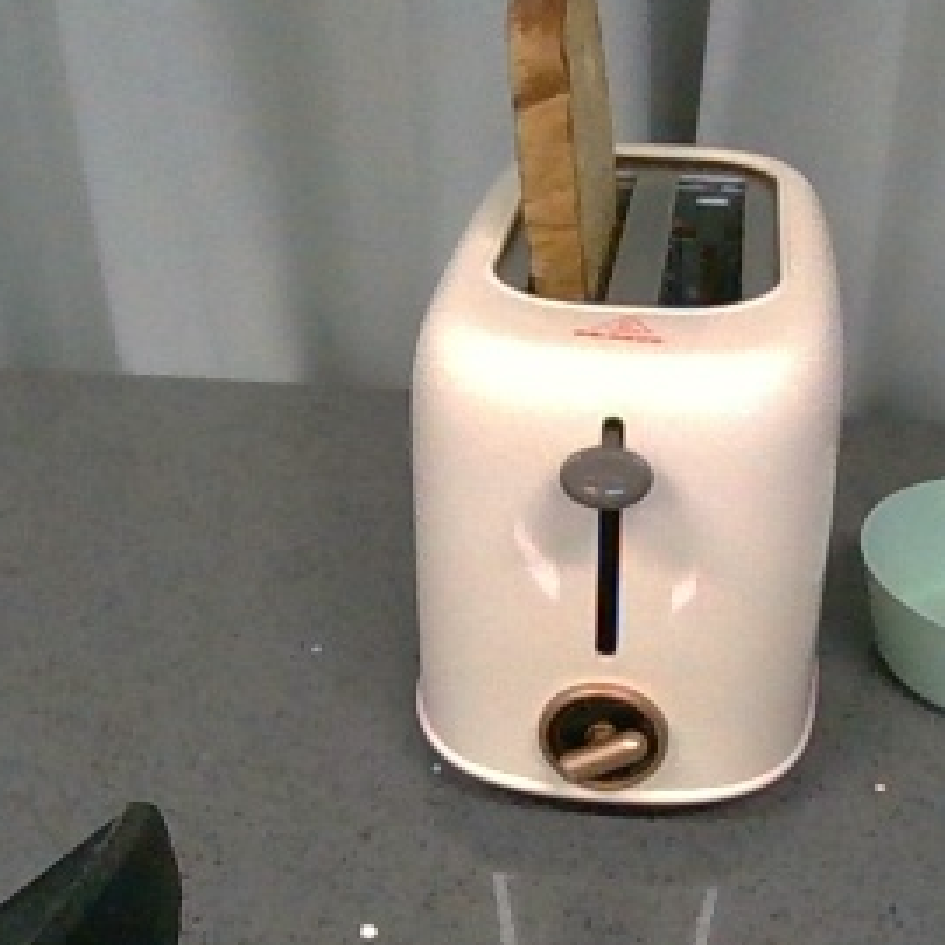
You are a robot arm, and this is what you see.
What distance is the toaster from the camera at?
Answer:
36 cm
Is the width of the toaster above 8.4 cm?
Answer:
Yes
